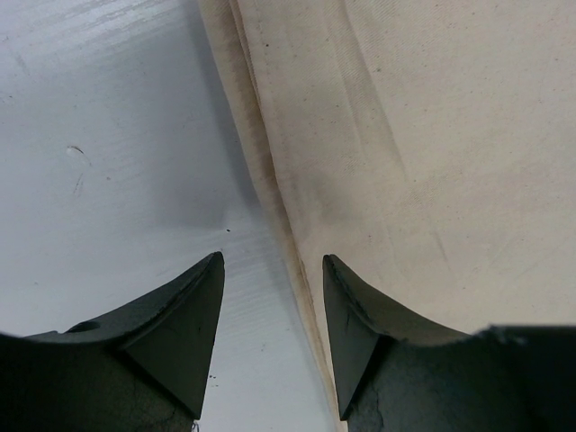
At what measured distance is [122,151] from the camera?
0.445ft

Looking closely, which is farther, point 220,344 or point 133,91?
point 220,344

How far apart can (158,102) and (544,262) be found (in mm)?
238

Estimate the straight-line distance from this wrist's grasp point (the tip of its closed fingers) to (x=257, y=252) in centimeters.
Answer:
2.8

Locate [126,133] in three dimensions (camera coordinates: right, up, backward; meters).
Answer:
(-0.060, 0.032, -0.132)

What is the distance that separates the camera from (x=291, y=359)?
0.756ft

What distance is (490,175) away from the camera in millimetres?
173

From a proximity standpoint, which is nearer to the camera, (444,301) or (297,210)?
(297,210)

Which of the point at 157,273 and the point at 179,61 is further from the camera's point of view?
the point at 157,273

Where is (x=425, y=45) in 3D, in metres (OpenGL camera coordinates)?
(0.053, 0.066, -0.132)

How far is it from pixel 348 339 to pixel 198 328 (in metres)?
0.05

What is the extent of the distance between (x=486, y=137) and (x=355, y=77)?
2.82 inches

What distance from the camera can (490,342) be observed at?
3.3 cm

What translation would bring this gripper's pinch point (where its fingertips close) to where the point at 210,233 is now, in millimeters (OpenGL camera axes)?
(-30, 11, -15)

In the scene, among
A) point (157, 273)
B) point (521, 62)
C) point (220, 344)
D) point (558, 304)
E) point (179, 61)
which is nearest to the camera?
point (179, 61)

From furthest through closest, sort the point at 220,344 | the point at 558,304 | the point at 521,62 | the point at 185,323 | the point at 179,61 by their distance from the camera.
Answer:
the point at 558,304, the point at 220,344, the point at 521,62, the point at 179,61, the point at 185,323

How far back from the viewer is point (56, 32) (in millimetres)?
111

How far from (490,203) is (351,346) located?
139 mm

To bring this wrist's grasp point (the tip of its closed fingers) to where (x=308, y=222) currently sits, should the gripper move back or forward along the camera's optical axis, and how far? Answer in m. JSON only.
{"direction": "forward", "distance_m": 0.021}

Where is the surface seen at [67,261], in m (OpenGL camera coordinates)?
(-0.099, -0.019, -0.159)

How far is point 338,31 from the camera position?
125 millimetres

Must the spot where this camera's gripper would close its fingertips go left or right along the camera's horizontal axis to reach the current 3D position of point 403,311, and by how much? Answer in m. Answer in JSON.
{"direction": "right", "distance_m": 0.033}

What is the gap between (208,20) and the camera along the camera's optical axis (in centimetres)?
11.6

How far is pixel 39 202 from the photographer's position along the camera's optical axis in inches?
5.54

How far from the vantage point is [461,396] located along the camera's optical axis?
39 millimetres

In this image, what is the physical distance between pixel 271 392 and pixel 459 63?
0.752 feet

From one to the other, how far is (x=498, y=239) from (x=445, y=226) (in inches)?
1.55
